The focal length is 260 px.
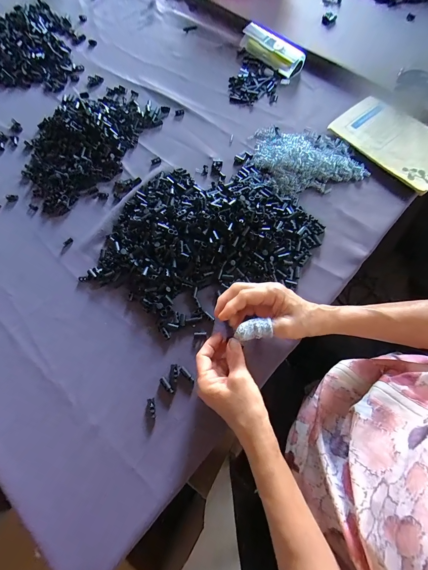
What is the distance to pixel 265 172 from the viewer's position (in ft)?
1.50

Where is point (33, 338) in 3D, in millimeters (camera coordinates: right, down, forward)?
(-270, 80, 382)

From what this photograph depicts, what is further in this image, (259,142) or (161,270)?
(259,142)

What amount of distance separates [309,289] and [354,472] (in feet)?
0.73

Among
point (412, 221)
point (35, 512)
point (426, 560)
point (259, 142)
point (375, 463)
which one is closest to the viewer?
point (426, 560)

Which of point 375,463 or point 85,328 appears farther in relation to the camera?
point 85,328

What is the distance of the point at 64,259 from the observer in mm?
421

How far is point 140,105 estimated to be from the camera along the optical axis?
0.53 m

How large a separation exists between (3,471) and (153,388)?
198 mm

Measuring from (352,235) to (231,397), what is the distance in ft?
1.07

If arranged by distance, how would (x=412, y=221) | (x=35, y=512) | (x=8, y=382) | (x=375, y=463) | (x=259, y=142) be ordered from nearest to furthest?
1. (x=375, y=463)
2. (x=35, y=512)
3. (x=8, y=382)
4. (x=259, y=142)
5. (x=412, y=221)

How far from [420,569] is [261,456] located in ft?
0.41

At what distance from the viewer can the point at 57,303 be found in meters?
0.40

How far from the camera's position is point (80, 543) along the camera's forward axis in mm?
293

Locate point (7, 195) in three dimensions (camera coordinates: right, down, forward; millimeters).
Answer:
(-381, -164, 471)

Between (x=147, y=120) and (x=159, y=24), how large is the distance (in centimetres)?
34.4

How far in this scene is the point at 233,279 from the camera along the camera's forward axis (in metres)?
0.39

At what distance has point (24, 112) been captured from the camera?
0.55 meters

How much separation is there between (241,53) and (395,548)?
33.03 inches

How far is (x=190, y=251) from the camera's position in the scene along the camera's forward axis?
383 millimetres

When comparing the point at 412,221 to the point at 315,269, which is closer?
the point at 315,269

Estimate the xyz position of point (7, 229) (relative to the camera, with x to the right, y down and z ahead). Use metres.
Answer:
(-0.362, -0.098, 0.447)

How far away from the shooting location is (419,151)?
1.479 ft
